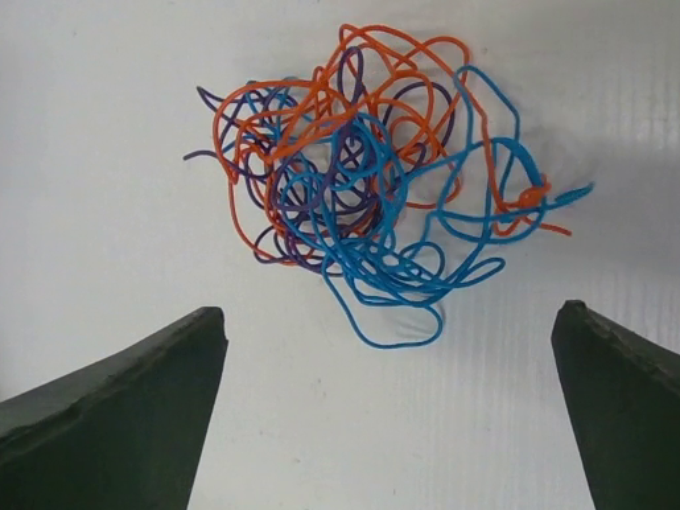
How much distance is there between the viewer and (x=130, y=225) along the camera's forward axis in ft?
1.168

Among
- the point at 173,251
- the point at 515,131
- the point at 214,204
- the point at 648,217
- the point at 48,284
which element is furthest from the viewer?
the point at 48,284

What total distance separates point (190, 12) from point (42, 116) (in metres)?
0.157

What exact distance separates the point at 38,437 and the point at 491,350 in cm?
18.5

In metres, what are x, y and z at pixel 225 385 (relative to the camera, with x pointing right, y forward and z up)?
(-0.065, 0.333, -0.074)

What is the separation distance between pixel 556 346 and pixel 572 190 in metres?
0.077

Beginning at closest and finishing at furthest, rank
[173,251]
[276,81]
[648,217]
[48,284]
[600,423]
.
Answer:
1. [600,423]
2. [648,217]
3. [276,81]
4. [173,251]
5. [48,284]

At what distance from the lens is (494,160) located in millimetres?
213

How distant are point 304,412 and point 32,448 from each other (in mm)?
234

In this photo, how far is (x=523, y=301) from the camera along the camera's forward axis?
218 millimetres

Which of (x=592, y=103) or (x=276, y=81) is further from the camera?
(x=276, y=81)

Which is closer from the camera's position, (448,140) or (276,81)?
(448,140)

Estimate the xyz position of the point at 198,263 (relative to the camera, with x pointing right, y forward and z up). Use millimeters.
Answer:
(-79, 326, -4)

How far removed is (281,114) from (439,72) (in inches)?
2.93

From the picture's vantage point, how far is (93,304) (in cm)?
39.8

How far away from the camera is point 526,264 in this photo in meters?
0.214

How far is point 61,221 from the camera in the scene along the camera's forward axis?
401 millimetres

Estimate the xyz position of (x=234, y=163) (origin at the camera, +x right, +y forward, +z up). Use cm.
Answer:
(-5.1, 27.8, 4.5)

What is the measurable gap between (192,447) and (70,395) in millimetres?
44

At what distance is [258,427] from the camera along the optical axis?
323 mm

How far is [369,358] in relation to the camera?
0.881 ft

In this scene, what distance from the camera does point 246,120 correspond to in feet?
0.881
